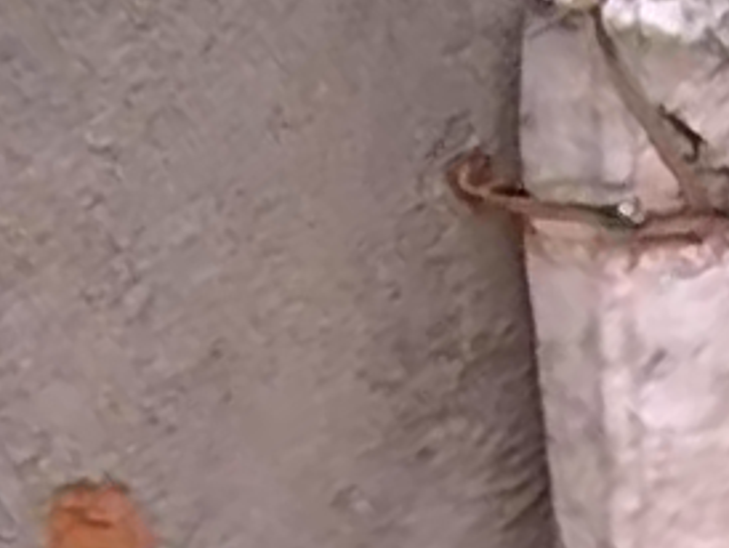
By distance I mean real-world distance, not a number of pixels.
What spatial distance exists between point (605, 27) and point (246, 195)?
0.121 meters

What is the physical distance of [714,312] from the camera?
1.646 ft

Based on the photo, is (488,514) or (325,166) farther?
(488,514)

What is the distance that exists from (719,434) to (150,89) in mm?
212

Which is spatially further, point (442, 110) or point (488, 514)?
point (488, 514)

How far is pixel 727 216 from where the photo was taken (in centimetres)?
49.8

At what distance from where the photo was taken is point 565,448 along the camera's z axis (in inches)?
20.82

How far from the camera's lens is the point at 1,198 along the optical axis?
450 mm

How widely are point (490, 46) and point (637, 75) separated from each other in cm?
6.4

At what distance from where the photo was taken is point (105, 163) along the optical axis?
466mm

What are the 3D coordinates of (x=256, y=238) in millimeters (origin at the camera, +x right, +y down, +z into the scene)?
(-33, -11, 494)

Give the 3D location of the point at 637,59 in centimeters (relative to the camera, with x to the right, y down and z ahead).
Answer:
(8.3, -6.5, 47.5)

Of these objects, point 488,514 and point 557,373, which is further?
point 488,514

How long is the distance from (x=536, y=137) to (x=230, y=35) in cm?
10.3

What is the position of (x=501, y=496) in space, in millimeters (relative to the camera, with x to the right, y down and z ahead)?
(51, 82, 585)

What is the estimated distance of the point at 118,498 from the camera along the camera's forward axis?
1.639ft

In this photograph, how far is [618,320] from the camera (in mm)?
501

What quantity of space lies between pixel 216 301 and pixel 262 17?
0.292 ft

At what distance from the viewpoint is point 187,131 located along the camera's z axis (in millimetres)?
476

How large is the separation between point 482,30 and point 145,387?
15.9cm

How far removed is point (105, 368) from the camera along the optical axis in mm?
483
